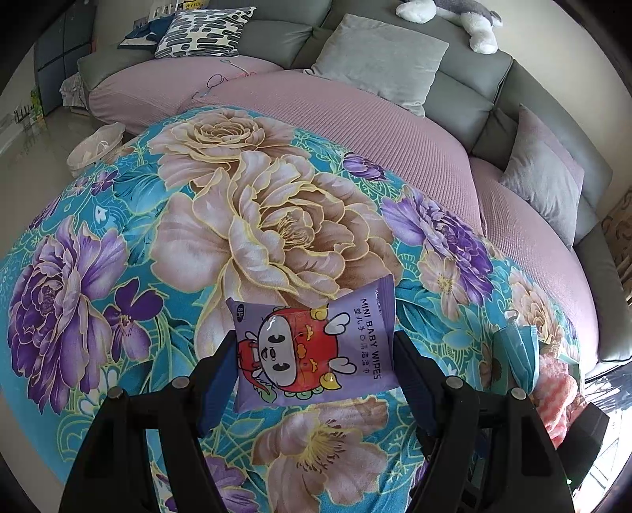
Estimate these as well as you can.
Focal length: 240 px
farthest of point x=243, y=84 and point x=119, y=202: Point x=243, y=84
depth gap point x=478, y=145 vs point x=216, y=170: 416 mm
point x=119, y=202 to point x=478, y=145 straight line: 1055 mm
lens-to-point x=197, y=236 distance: 217 mm
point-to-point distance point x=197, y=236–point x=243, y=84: 520 mm
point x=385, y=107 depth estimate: 532 mm
